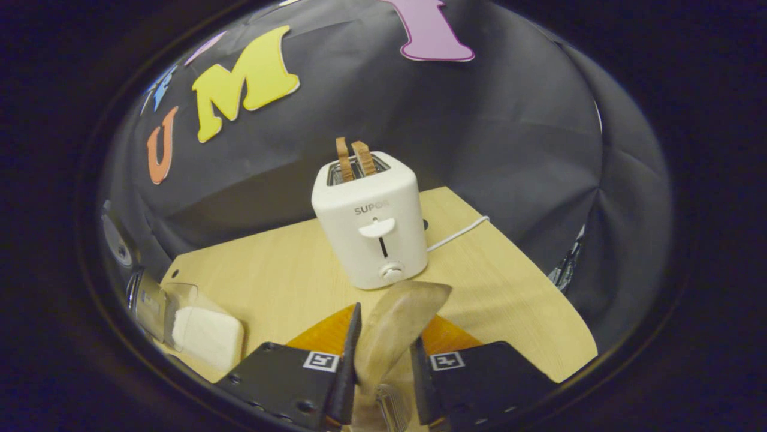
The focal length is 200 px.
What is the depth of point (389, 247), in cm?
22.9
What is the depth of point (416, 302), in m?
0.076
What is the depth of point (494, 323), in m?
0.180
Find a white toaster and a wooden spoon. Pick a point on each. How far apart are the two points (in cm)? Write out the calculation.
White toaster: pixel (371, 227), depth ≈ 20.5 cm
Wooden spoon: pixel (396, 321), depth ≈ 7.4 cm
Difference in the image plane ≈ 5.1 cm
Depth difference = 20.5 − 7.4 = 13.1 cm
Straight-line distance = √(difference in the image plane² + depth difference²) = √(5.1² + 13.1²) = 14.1 cm
